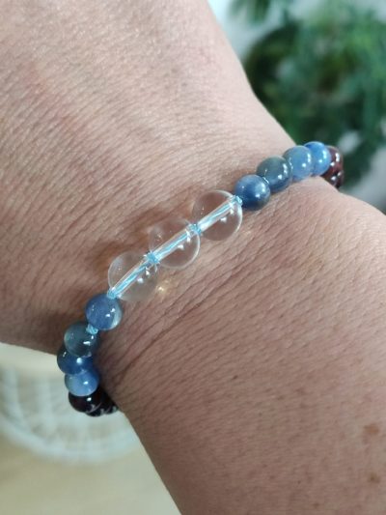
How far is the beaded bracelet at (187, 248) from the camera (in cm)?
8.0
